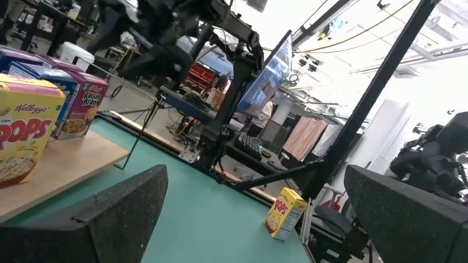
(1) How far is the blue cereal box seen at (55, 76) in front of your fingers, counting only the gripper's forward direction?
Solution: 24.6cm
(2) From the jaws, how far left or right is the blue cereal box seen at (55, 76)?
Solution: 26.9cm to the left
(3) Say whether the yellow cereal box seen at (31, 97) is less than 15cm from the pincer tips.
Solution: no
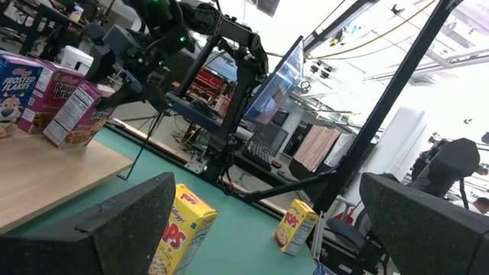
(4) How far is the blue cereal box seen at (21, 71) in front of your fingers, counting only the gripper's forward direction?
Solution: 26.4cm
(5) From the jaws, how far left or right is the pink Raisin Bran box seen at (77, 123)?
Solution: 30.2cm to the left
